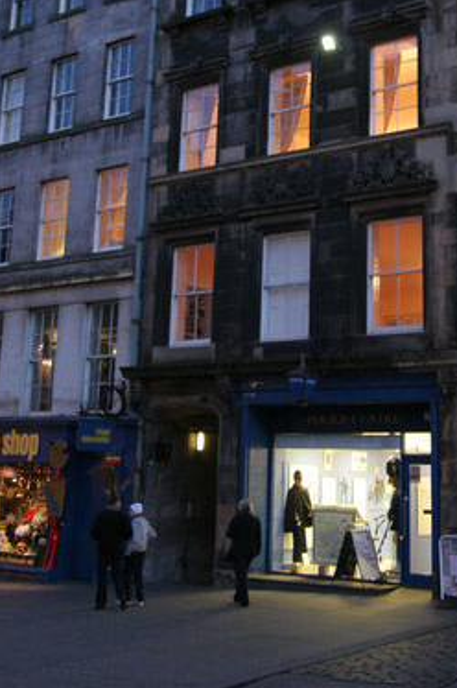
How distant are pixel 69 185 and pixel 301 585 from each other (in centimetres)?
1207

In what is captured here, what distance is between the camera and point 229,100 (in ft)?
77.1

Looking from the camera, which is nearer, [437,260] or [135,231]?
[437,260]

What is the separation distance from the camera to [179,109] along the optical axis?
24901mm

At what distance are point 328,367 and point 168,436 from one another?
5510mm

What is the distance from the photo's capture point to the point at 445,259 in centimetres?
1933

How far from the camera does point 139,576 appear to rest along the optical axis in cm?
1994

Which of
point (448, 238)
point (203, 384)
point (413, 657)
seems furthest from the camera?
point (203, 384)

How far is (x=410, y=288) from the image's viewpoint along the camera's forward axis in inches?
799

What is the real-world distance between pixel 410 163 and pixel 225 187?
4.89m

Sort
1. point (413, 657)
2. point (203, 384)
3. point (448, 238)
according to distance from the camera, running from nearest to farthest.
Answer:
1. point (413, 657)
2. point (448, 238)
3. point (203, 384)

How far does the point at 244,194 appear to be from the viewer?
22.9 metres

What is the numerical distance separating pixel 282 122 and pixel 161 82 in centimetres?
404

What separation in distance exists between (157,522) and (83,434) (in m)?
2.56

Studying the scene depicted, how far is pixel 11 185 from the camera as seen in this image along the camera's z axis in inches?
1140

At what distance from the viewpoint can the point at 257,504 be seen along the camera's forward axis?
22.2 m

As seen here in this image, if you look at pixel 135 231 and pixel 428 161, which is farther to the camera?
pixel 135 231

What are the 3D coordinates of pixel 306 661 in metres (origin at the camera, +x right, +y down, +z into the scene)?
(0.99, 3.85, 13.75)

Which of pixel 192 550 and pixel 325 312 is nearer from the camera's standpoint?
pixel 325 312

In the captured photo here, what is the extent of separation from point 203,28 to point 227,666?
1561 cm

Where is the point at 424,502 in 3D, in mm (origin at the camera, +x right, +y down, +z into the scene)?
(3623, 2882, 19975)

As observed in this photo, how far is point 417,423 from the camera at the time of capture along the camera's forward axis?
2001 cm

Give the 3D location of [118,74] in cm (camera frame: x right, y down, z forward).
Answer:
(-282, -686, 2681)
